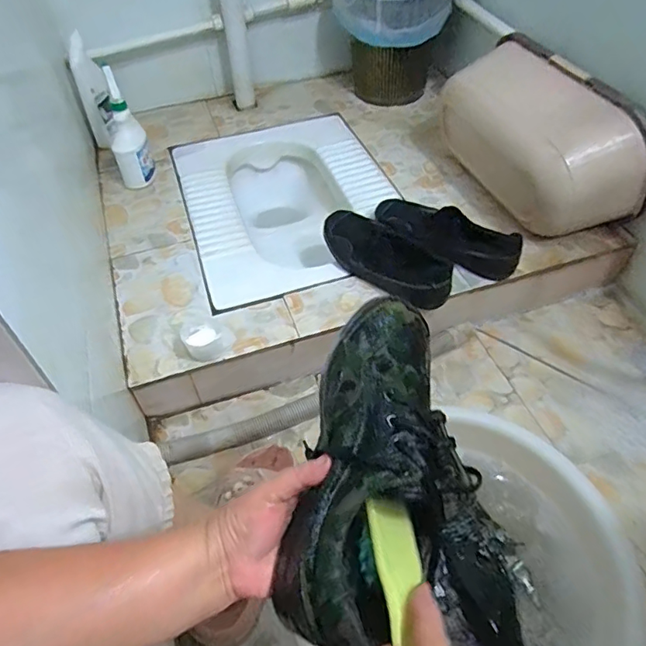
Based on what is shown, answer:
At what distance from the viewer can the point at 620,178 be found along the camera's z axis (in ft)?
2.553

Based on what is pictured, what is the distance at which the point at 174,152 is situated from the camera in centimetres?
112.2

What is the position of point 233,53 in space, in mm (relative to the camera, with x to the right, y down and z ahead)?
(-211, -635, 1193)

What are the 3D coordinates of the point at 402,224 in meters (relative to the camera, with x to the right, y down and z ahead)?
(0.134, -0.168, 0.877)

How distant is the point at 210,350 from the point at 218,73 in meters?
0.799

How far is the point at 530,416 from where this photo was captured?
0.810 meters

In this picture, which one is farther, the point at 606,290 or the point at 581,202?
the point at 606,290

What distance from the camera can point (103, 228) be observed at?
93.7 centimetres

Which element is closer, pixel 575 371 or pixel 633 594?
pixel 633 594

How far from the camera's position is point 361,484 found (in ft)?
1.108

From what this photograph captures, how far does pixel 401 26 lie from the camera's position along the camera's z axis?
43.08 inches

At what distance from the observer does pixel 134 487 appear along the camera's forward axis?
0.428 meters

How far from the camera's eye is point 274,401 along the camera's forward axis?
824 mm

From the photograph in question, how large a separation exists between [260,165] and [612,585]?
38.90 inches

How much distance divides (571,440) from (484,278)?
0.277m

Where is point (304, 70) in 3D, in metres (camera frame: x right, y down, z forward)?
(-0.047, -0.626, 1.258)

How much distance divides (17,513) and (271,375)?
0.519 meters

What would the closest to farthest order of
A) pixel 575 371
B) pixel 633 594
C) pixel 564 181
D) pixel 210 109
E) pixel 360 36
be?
pixel 633 594 < pixel 564 181 < pixel 575 371 < pixel 360 36 < pixel 210 109

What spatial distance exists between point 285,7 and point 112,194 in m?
0.593

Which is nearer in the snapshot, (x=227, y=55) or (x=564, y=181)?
(x=564, y=181)

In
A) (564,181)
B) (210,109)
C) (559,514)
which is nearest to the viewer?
(559,514)

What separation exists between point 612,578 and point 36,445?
560 millimetres

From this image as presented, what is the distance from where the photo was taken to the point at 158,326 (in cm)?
81.7
